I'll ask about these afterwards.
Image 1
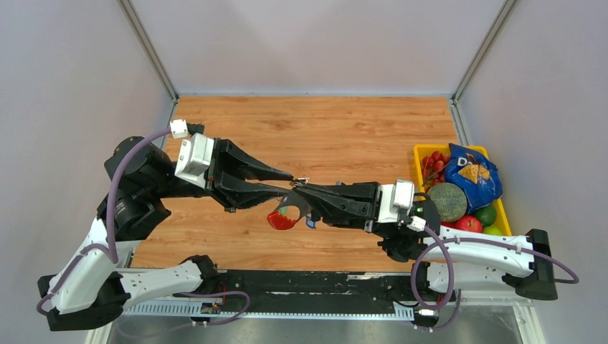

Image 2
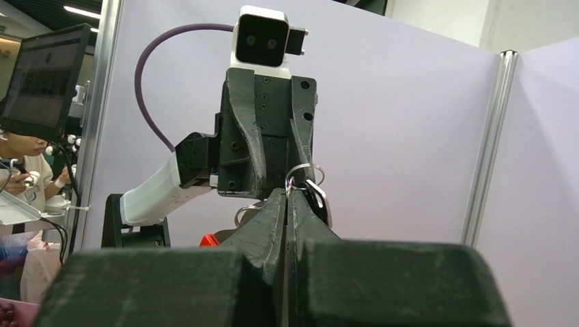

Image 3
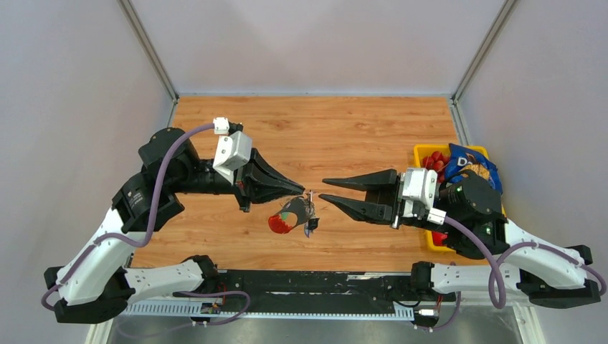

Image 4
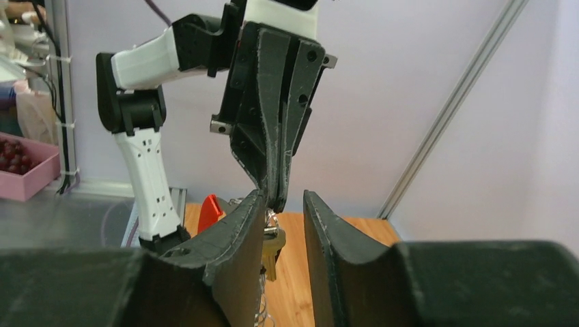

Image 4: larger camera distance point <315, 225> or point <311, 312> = Point <311, 312>
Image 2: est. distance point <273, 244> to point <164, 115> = 653 mm
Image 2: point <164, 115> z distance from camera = 660 mm
